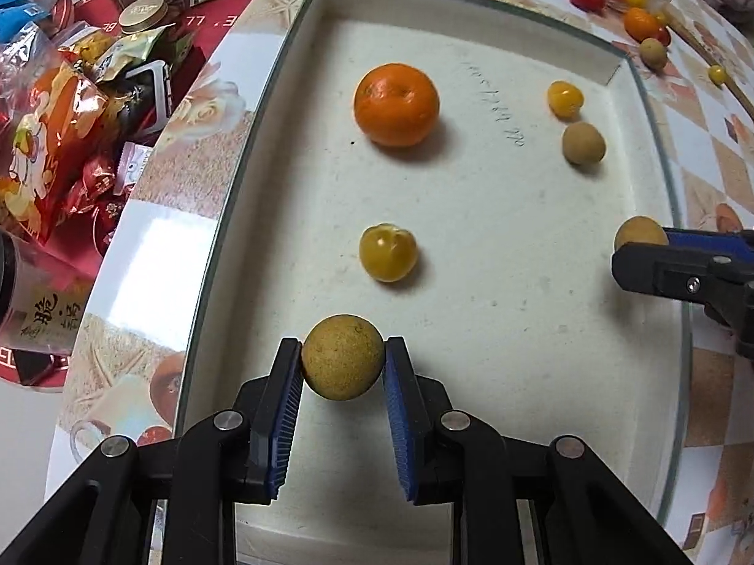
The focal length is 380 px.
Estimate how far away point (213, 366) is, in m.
0.134
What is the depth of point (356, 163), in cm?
17.3
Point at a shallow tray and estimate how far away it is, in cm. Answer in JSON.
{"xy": [511, 309], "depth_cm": 15.2}
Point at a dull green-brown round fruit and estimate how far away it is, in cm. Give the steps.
Position in the image: (344, 348)
Endpoints: (342, 314), (342, 399)
Size in pixels = 399 − 314 = 85 px
Physical size ≈ 2.6 cm
Depth = focal length × physical size ÷ size in pixels = 380 × 2.6 ÷ 85 = 11.6 cm
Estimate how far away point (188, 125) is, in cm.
18.7
